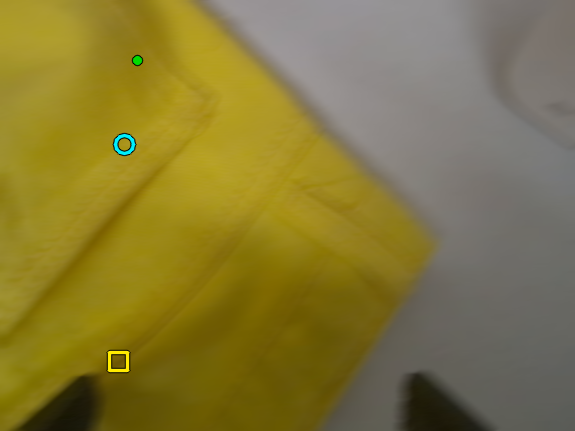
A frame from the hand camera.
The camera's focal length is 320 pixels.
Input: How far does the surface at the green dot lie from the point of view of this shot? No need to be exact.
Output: About 11 cm.
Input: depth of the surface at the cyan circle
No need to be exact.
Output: About 11 cm.
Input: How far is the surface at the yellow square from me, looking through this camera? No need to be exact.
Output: About 10 cm.
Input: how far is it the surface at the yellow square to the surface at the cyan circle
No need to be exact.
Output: About 7 cm.
